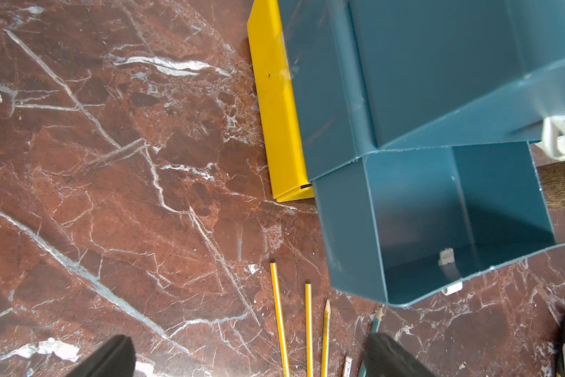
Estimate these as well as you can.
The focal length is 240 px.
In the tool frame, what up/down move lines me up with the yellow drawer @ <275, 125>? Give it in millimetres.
Up: 48 mm
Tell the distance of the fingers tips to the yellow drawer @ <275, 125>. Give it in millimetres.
Roughly 203 mm
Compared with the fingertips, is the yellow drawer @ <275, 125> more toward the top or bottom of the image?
Top
